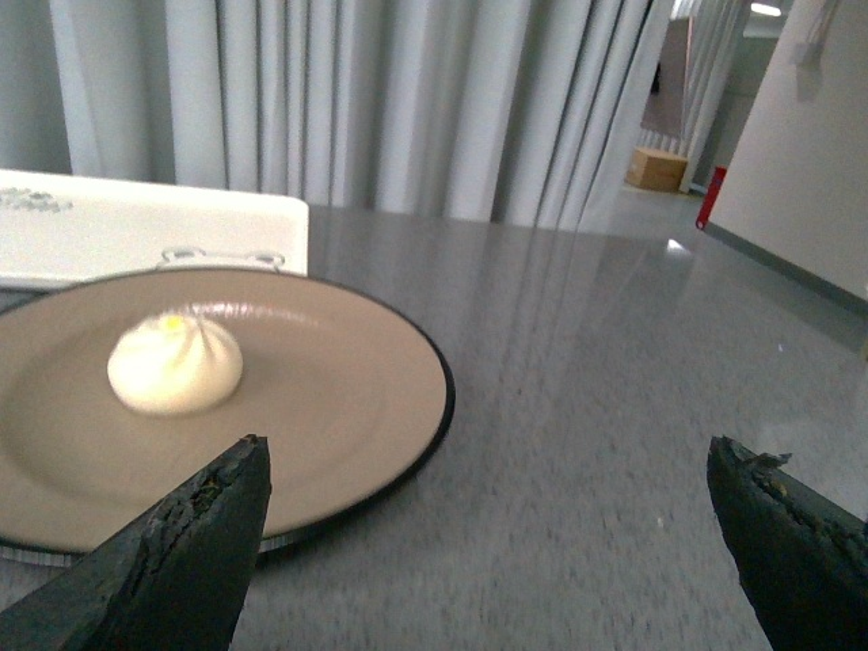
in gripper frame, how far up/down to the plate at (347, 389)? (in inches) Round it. down 4 inches
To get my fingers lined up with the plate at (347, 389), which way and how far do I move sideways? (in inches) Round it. left 2 inches
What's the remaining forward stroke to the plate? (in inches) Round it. 6 inches
